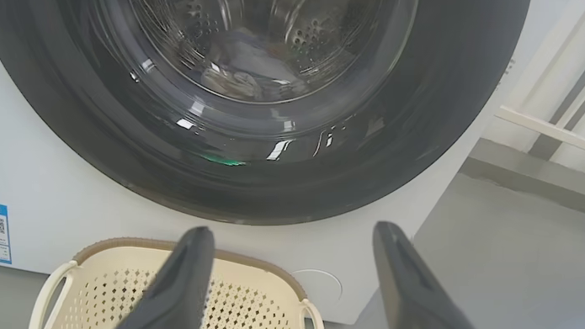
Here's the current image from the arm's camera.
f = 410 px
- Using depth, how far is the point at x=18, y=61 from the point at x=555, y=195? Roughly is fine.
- 63 in
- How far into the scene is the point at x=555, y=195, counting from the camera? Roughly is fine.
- 56 in
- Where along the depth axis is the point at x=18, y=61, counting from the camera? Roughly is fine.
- 14 in
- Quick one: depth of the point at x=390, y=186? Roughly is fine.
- 17 in
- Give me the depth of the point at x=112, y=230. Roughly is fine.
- 20 in
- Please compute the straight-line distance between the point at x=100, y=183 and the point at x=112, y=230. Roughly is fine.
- 3 in
